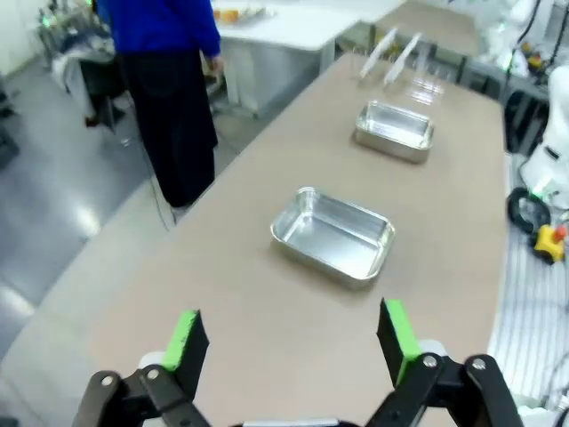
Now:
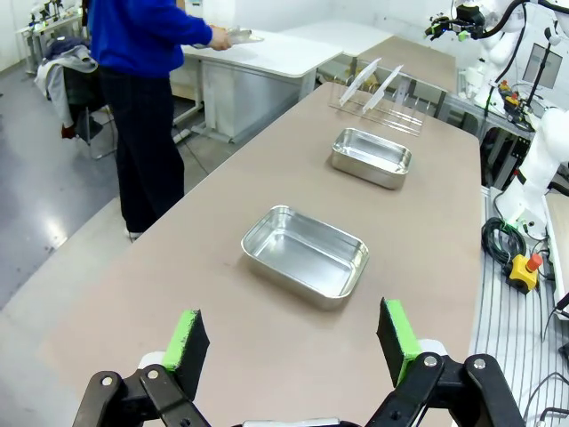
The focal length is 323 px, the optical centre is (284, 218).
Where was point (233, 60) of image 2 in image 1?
[251, 36]
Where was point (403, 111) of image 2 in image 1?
[424, 80]
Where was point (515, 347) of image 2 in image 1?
[540, 319]
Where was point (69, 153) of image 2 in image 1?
[95, 142]
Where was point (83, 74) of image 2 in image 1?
[100, 64]
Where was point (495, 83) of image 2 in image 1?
[517, 44]
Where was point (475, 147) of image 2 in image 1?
[498, 114]
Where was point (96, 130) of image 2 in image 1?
[119, 116]
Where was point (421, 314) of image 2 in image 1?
[447, 290]
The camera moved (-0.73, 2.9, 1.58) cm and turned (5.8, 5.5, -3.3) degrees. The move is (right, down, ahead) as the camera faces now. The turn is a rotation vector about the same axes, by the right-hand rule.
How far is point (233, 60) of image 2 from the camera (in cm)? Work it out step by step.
Same point in image 1: (251, 36)
Lens distortion: too large to triangulate
Estimated depth ≈ 124.3 cm
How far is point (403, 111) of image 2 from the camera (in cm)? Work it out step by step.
Same point in image 1: (424, 80)
Lens distortion: too large to triangulate
Estimated depth ≈ 102.2 cm
